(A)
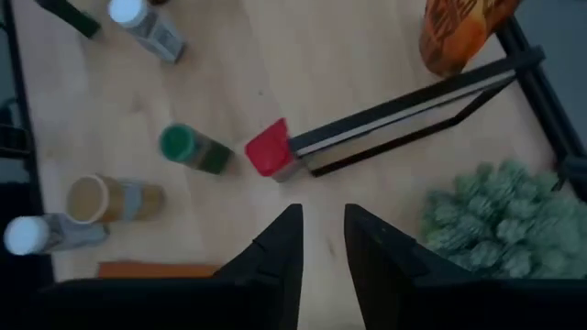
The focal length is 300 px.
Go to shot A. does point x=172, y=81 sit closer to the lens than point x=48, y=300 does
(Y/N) N
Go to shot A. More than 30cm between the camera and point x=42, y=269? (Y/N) Y
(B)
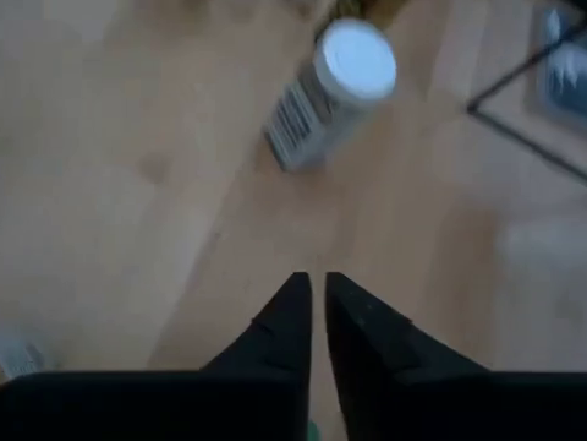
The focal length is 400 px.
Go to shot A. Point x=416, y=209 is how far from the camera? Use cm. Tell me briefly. Estimated at 38.0cm.
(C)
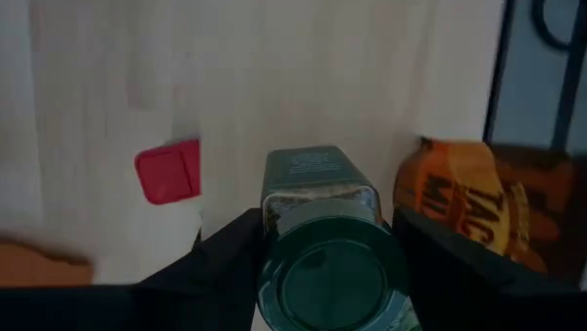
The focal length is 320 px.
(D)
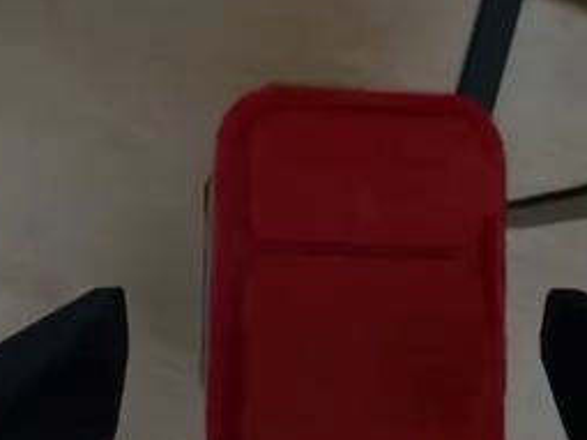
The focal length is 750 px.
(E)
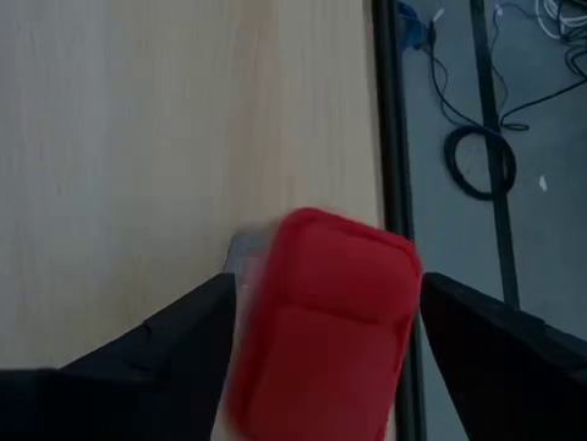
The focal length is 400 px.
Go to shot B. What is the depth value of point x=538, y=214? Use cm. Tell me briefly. Depth: 38.9cm.
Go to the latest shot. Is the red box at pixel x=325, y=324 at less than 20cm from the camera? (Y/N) Y
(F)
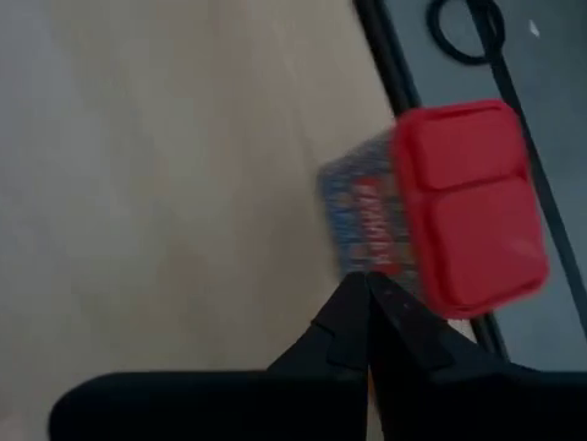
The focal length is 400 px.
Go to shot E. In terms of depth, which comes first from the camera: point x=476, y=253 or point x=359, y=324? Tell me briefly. Going with point x=359, y=324.
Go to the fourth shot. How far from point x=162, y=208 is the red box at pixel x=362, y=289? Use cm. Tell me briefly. Estimated: 9.0cm.
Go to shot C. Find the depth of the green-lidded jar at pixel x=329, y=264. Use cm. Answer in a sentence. The green-lidded jar at pixel x=329, y=264 sits about 8.5cm away.
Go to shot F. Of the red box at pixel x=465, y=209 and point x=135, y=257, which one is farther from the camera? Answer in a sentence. The farther one is point x=135, y=257.
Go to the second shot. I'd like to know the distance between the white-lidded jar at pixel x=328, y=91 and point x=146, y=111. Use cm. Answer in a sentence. I get 13.7cm.
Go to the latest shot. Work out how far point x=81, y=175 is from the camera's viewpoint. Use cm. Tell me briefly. Close to 16.3cm.
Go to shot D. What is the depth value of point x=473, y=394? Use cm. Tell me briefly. Looks like 11.8cm.
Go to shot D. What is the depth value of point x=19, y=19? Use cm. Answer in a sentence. Point x=19, y=19 sits about 19.0cm away.
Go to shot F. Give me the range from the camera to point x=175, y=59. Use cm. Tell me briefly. Depth: 17.4cm.
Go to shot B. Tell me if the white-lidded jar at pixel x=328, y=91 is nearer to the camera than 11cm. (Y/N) N
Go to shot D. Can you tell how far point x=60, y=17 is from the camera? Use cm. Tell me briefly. Estimated at 19.2cm.
